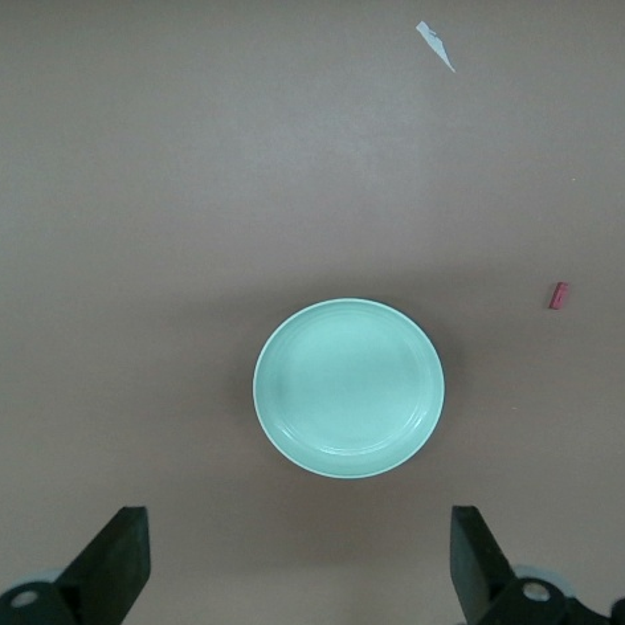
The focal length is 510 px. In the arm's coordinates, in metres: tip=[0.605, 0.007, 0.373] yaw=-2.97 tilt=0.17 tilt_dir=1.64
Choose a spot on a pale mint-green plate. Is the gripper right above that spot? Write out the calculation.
Pale mint-green plate: at (348, 380)
Where the gripper would land: (329, 289)
Offset right in the picture: about 0.019 m
Offset up in the picture: about -0.098 m
Picture right, in the arm's axes = (cos(yaw), sin(yaw)) = (cos(-2.97), sin(-2.97)) = (-0.985, -0.171)
Picture up, in the arm's axes = (-sin(yaw), cos(yaw)) = (0.171, -0.985)
Move = offset right * picture right + offset up * picture up = 0.019 * (-0.985, -0.171) + (-0.098) * (0.171, -0.985) = (-0.035, 0.093) m
New position = tip + move = (0.605, 0.007) + (-0.035, 0.093) = (0.570, 0.100) m
Distance to move = sqrt((-0.035)^2 + 0.093^2) = 0.099 m
Lined up (within 0.02 m)? 0.099 >= 0.02, so no
